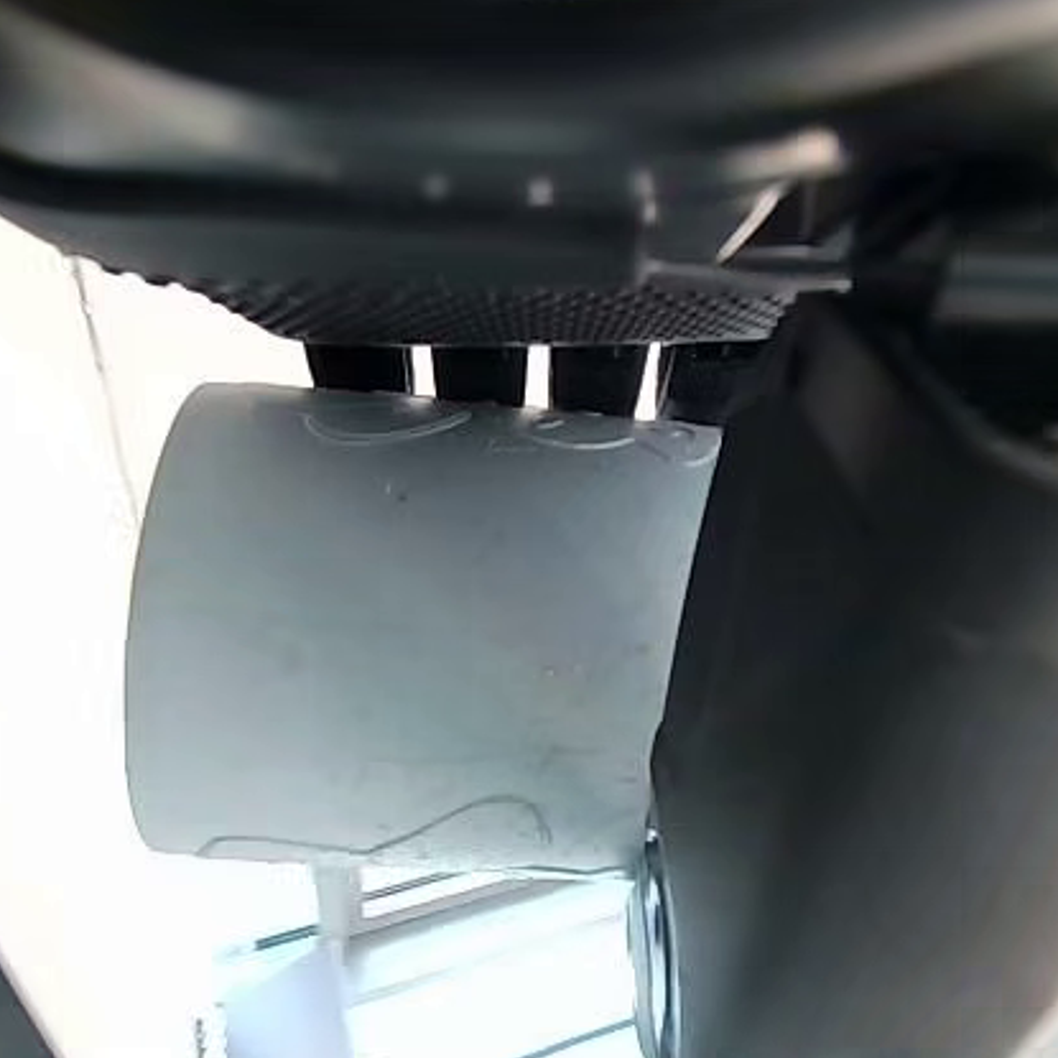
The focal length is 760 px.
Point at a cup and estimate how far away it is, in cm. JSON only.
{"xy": [409, 633], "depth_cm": 8.4}
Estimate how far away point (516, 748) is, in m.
0.084
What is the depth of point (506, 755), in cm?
8.4
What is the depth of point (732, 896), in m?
0.061
